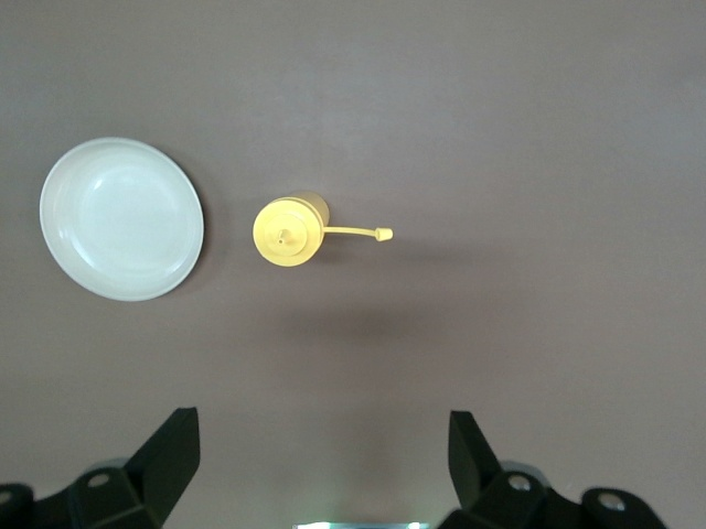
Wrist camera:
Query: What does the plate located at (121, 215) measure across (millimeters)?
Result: 198
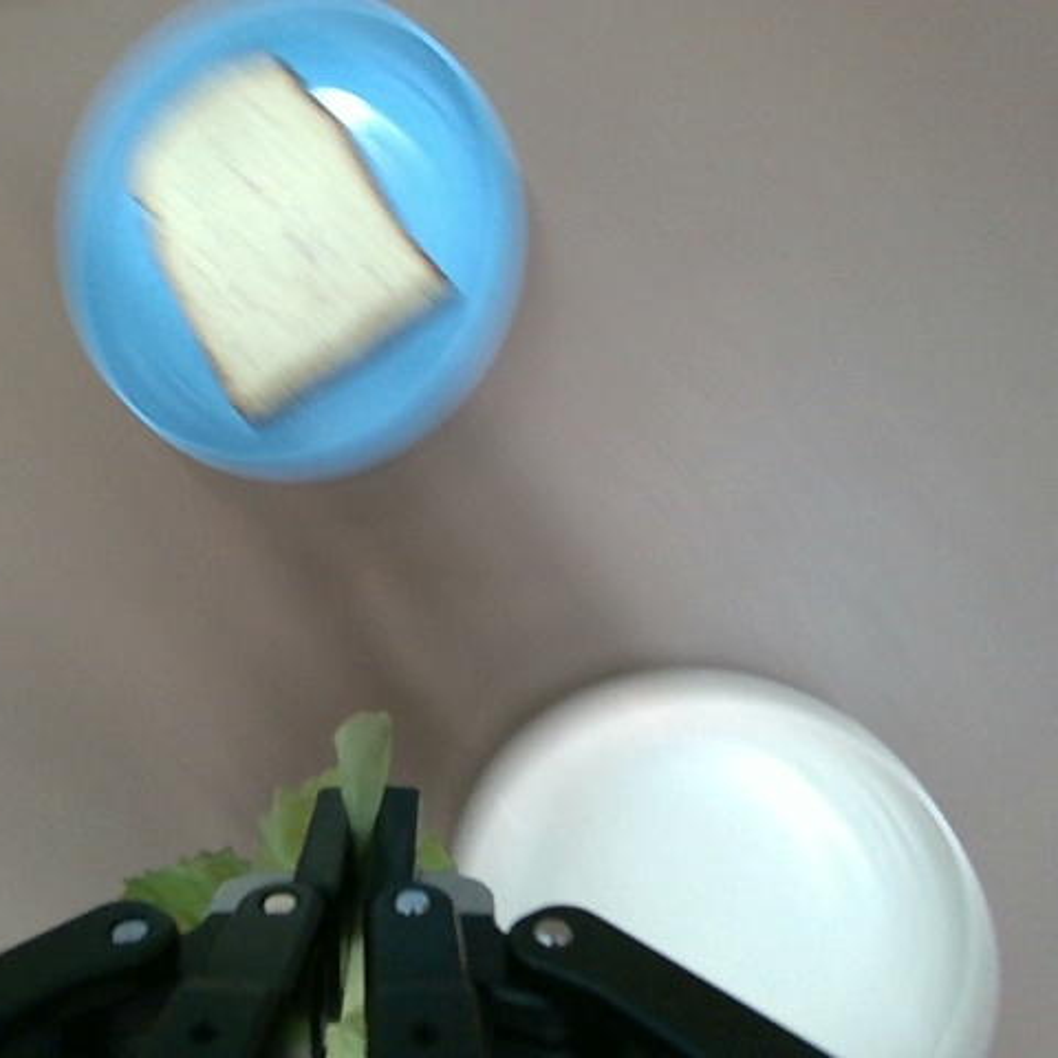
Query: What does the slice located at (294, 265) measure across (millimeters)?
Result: 96
